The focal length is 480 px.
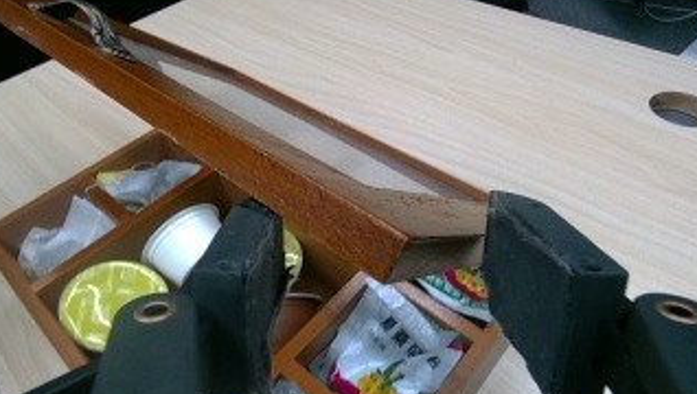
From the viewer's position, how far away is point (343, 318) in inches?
8.87

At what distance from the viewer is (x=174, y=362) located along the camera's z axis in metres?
0.054

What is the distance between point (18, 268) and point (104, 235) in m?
0.046

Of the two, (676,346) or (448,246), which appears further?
(448,246)

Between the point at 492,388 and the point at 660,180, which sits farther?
the point at 660,180

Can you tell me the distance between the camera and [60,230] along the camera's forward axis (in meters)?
0.289

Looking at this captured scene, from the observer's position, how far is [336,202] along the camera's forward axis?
76 mm

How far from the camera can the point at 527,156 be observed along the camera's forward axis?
363 millimetres

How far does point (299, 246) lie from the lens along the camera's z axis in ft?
0.880

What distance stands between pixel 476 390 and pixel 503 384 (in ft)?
0.064

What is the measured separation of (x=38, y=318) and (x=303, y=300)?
130 mm

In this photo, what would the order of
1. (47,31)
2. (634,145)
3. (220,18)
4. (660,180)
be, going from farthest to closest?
1. (220,18)
2. (634,145)
3. (660,180)
4. (47,31)

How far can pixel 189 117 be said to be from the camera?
0.093 m

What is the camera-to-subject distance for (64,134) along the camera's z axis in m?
0.415

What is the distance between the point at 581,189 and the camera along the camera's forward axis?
1.104 feet

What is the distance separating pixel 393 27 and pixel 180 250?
0.361m

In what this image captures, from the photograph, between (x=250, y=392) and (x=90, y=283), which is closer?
(x=250, y=392)

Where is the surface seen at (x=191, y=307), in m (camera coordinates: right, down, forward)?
(-0.022, 0.015, 0.065)

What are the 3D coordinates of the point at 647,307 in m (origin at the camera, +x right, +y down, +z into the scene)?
(0.040, 0.015, 0.063)

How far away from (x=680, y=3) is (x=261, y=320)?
226.5 cm

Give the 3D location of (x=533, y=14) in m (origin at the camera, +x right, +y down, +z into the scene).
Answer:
(0.703, -0.697, 1.808)

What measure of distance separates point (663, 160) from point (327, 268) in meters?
0.266

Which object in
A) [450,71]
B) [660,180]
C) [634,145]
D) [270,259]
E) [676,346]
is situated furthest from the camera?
[450,71]
